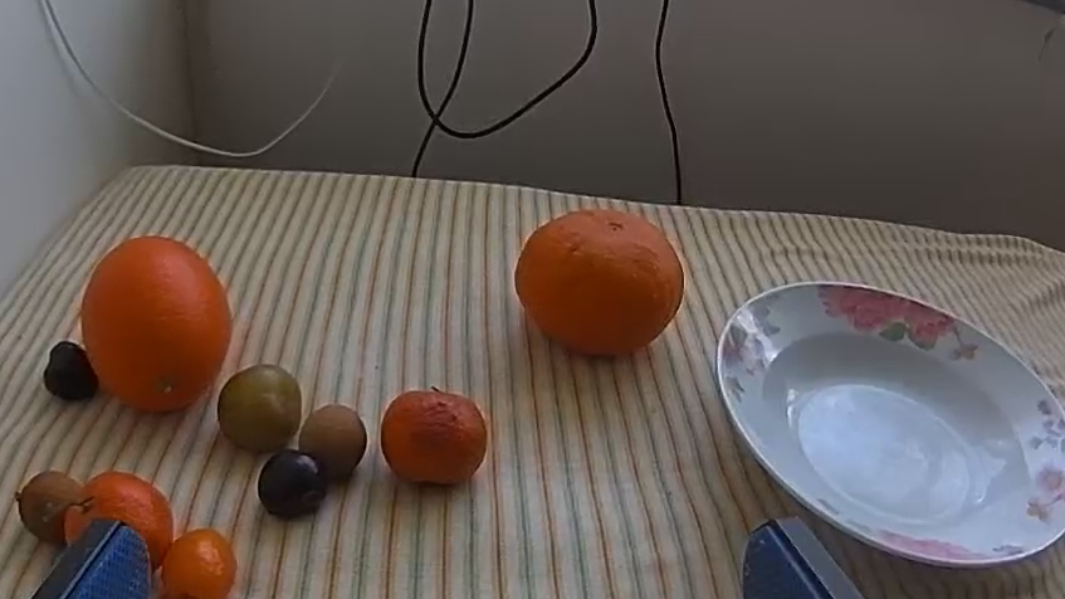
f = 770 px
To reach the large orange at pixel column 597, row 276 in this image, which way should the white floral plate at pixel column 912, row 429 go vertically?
up
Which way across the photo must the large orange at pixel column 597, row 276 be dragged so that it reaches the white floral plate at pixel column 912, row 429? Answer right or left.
right
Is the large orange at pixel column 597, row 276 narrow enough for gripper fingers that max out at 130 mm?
yes
